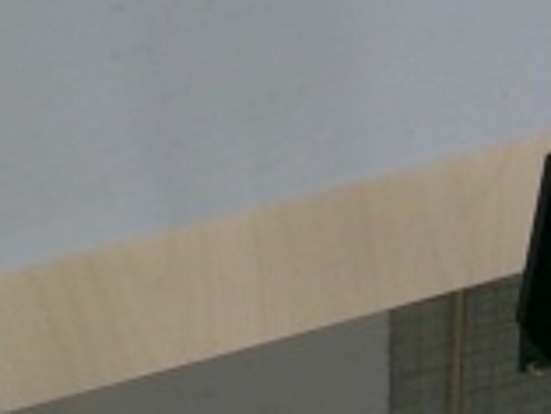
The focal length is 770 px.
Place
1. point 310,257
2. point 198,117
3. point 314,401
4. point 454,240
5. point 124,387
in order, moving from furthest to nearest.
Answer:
point 314,401
point 124,387
point 454,240
point 310,257
point 198,117

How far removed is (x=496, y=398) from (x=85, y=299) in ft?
4.649

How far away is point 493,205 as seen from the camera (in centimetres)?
59.3

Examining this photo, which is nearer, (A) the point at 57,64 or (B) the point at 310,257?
(A) the point at 57,64

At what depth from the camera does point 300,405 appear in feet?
5.254

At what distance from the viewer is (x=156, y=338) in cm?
54.3

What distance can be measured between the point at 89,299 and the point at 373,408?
1248 mm

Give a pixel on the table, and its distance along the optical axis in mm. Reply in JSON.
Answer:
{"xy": [257, 282], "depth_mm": 552}

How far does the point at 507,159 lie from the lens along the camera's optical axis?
1.901 ft

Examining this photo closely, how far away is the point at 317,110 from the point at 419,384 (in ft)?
4.223

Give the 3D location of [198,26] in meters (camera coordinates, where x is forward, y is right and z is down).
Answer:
(0.436, -0.044, -0.104)

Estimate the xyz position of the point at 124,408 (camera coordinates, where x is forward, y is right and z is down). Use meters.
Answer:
(1.458, -0.287, 0.383)

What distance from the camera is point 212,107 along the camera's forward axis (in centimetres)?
46.1

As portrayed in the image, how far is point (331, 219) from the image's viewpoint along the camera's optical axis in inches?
21.69

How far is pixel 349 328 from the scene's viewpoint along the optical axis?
1559mm

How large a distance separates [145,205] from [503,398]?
1.459 m

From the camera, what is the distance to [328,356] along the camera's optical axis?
61.88 inches

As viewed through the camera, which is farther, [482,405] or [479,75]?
[482,405]
